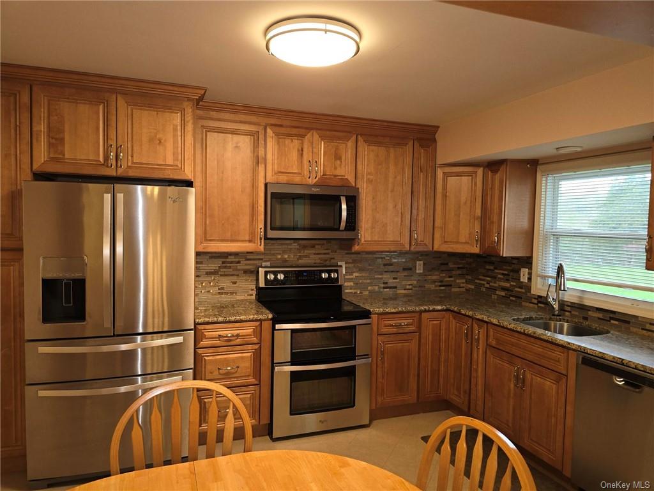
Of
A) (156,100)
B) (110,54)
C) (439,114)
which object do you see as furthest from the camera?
(439,114)

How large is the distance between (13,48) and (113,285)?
1.28 m

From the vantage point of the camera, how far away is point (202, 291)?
340 centimetres

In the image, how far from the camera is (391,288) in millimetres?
3988

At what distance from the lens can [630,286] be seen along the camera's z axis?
277cm

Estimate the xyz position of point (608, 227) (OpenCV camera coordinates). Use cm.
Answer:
(186, -12, 293)

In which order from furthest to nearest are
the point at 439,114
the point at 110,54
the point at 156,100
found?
the point at 439,114
the point at 156,100
the point at 110,54

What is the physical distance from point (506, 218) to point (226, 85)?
2.23 m

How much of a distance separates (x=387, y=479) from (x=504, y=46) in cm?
183

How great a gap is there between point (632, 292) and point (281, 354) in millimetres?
2262

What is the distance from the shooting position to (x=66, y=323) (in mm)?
2455

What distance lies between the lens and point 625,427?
217 cm

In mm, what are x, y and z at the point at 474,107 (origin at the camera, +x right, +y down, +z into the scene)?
(1017, -955, 3072)

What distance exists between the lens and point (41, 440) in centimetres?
245

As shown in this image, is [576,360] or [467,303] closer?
[576,360]

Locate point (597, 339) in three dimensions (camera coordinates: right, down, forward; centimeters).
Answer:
(155, 54, 255)

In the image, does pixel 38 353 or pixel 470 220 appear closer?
pixel 38 353

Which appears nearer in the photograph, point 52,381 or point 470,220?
point 52,381

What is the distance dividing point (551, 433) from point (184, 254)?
7.81 ft

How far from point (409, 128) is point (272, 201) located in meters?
1.30

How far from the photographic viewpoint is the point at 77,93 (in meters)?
2.56

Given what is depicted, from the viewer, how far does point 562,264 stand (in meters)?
3.23

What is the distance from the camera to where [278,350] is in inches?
118
